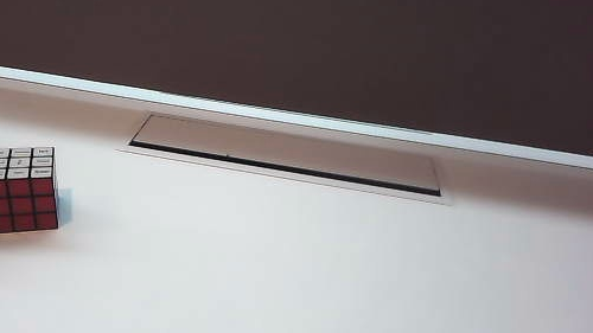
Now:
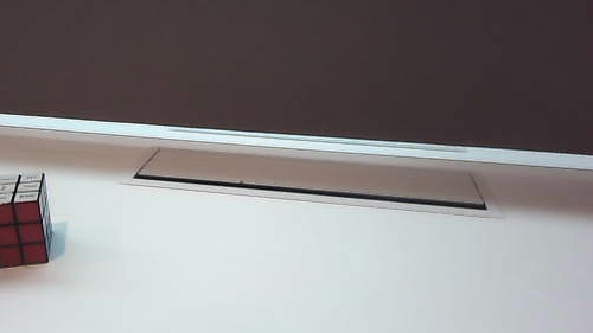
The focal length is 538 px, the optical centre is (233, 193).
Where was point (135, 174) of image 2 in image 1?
[131, 141]
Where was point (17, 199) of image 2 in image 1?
[33, 175]
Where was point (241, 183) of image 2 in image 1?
[228, 156]
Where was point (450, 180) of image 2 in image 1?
[414, 164]
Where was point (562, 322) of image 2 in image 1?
[487, 306]
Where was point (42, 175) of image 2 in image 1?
[52, 149]
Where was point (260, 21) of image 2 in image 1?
[255, 3]
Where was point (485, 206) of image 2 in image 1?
[440, 193]
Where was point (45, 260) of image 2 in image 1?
[55, 226]
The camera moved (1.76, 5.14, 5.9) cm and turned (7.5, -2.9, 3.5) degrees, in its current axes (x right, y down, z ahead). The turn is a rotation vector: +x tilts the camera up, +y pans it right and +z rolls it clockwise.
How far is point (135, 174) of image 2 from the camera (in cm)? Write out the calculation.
In image 1: (131, 141)
Lens distortion: small
Corrected for the turn = (131, 141) rotated by (-7.5, 2.9, -3.5) degrees = (158, 217)
Shift in y = 217 - 174 = 43 px
Pixels from centre = 217 - 193 = 24 px
Depth = (focal length · move down - pixels from centre · move ahead) / shift = (538 · 5.14 - 24 · 5.9) / 43 = (2765.32 - 141.6) / 43 = 2623.72 / 43 = 61.0 cm
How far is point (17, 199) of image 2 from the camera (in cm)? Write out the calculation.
In image 1: (33, 175)
Lens distortion: small
Corrected for the turn = (33, 175) rotated by (-7.5, 2.9, -3.5) degrees = (64, 257)
Shift in y = 257 - 199 = 58 px
Pixels from centre = 257 - 193 = 64 px
Depth = (focal length · move down - pixels from centre · move ahead) / shift = (538 · 5.14 - 64 · 5.9) / 58 = (2765.32 - 377.6) / 58 = 2387.72 / 58 = 41.2 cm
